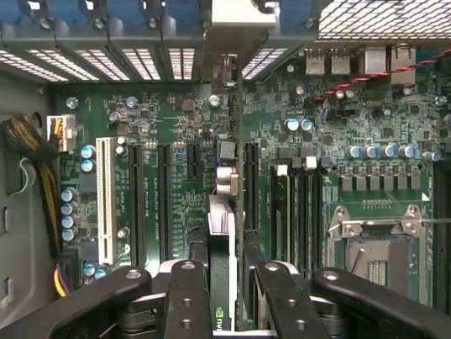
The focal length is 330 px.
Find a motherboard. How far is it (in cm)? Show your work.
Position in the image: (340, 160)
Endpoints: (61, 182), (434, 178)
Size in the image = sqrt((434 - 61)^2 + (182 - 178)^2) = 373 px
True size: about 27.6 cm
Distance = focal length * true size / size in the image = 330 * 27.6 / 373 = 24.4 cm
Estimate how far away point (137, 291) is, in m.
0.095
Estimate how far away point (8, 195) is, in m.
0.182
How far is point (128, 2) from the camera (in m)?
0.115
